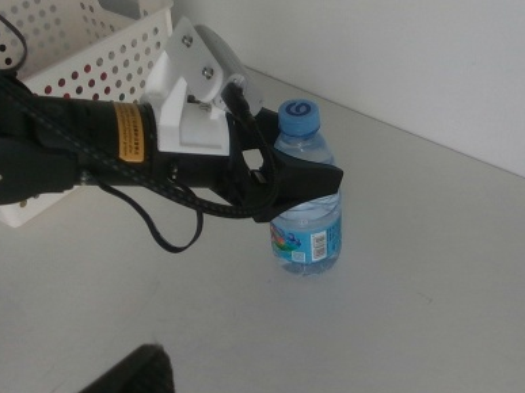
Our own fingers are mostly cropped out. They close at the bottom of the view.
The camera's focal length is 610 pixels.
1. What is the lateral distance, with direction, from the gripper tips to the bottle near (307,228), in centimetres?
2.6 centimetres to the left
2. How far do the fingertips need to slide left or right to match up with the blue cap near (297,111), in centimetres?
3.1 centimetres to the left
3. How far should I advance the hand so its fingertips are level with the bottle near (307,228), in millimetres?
362 millimetres
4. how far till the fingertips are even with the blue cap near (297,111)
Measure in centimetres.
34.3 centimetres
